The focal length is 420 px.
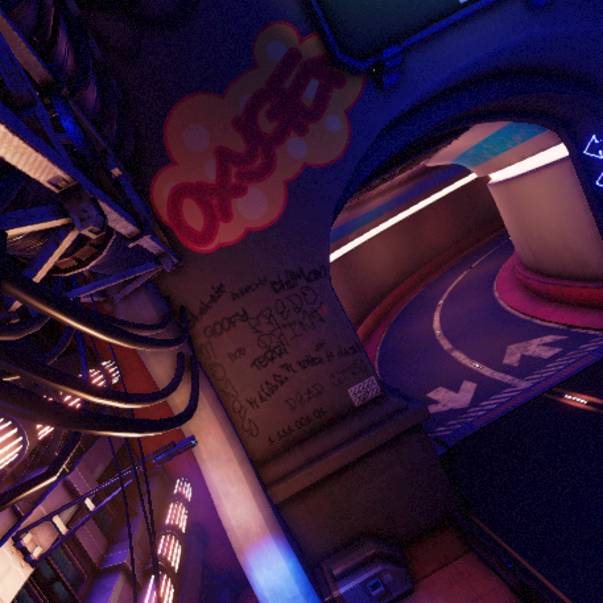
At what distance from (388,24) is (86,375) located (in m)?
11.7

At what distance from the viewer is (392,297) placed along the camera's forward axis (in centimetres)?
4790

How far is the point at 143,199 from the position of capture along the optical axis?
10618 millimetres

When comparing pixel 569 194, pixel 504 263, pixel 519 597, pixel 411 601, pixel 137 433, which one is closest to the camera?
pixel 137 433

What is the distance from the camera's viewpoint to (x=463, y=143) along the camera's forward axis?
23.7 meters

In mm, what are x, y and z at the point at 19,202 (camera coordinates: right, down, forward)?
(-2503, -858, 3689)

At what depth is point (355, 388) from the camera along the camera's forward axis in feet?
41.9

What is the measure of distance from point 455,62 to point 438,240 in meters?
45.5

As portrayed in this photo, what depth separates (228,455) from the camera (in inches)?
387

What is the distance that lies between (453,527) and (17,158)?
14166 mm

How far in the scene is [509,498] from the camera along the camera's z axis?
12983 millimetres

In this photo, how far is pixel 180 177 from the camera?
11844 mm

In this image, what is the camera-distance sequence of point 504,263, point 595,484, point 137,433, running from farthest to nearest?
1. point 504,263
2. point 595,484
3. point 137,433

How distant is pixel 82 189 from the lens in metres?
3.43

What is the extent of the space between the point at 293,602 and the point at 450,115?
15847 mm

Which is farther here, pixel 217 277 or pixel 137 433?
pixel 217 277

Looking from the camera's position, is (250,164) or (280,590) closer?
(280,590)

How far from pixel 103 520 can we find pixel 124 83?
37.5ft

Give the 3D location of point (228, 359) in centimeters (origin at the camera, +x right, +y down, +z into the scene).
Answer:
(-215, 174, 1208)

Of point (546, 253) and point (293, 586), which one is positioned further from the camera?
point (546, 253)

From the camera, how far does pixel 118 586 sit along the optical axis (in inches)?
307

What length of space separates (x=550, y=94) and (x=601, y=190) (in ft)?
17.2

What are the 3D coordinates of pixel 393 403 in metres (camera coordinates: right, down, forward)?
(2.76, 3.13, 12.72)
